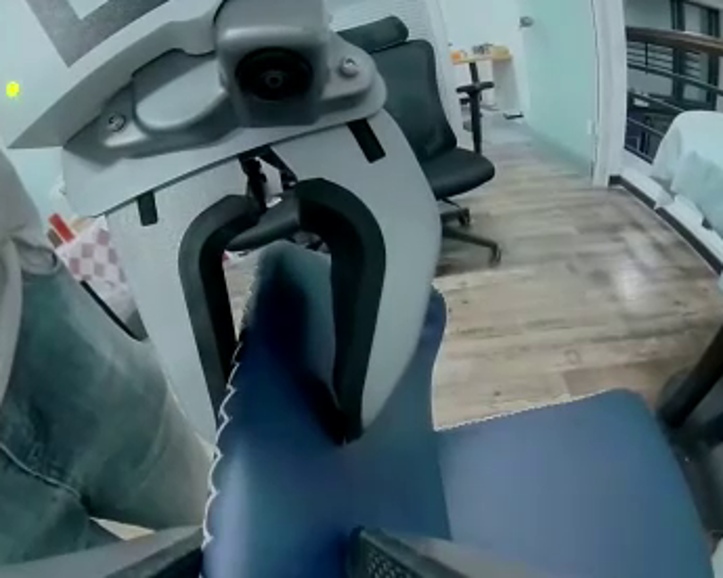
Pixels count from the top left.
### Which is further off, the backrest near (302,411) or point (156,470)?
Point (156,470).

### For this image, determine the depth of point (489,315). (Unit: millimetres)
1225 mm.

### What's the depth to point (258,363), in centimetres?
10.3 cm.

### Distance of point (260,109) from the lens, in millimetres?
86 mm.

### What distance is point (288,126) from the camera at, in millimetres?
93 mm.

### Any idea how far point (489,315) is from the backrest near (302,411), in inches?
48.5 in.

